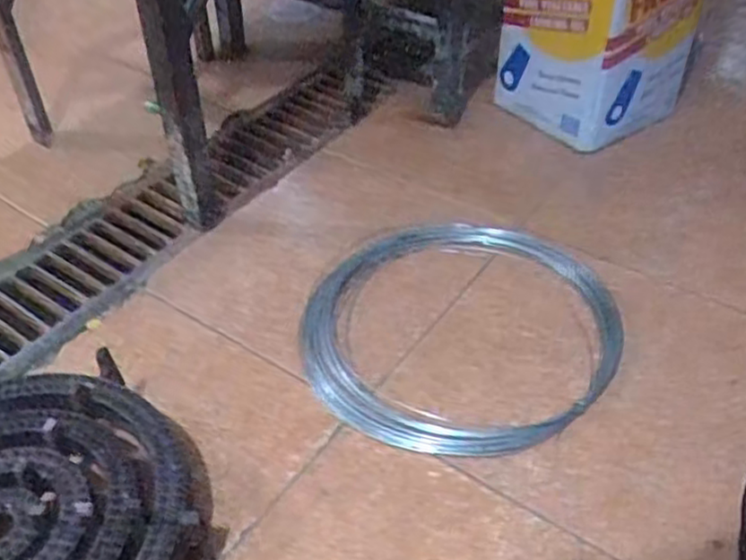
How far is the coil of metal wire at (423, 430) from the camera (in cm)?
88.4
